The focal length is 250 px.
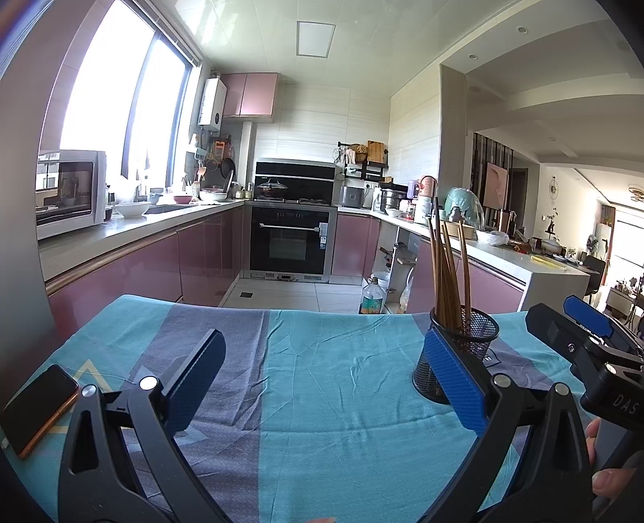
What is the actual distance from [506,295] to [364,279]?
1.853 m

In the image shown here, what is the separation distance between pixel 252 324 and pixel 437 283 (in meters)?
0.265

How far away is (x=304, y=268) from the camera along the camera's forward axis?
2.470m

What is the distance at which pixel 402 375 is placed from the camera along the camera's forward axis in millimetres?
282

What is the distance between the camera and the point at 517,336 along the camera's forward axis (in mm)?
361

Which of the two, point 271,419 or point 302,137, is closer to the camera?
point 271,419

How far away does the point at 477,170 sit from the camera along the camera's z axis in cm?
290.6

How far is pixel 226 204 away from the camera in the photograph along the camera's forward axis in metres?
1.684

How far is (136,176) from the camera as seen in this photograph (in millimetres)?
1112

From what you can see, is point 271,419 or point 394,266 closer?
point 271,419

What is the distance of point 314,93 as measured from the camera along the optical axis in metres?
2.454

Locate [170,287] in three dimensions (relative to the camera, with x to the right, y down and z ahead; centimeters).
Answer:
(-63.8, 11.5, 88.3)

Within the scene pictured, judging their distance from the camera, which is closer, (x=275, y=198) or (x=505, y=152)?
(x=275, y=198)

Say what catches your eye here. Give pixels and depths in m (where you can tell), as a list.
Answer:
- dark phone (36, 406)
- cup (477, 342): 0.201 m
- water bottle (370, 297)
- oven (291, 241): 2.377 m

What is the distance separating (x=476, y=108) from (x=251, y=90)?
2.677 m

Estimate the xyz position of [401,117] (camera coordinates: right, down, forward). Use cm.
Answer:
(83.8, -154.2, 228.5)

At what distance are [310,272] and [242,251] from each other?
2.364ft

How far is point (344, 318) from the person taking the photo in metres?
0.405
